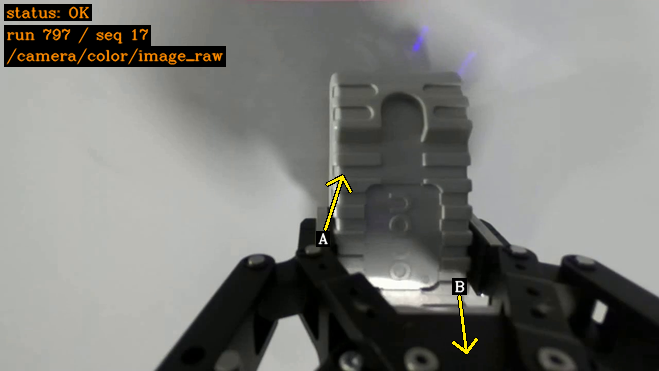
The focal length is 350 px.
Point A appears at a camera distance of 133 millimetres.
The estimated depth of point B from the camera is 82 millimetres.
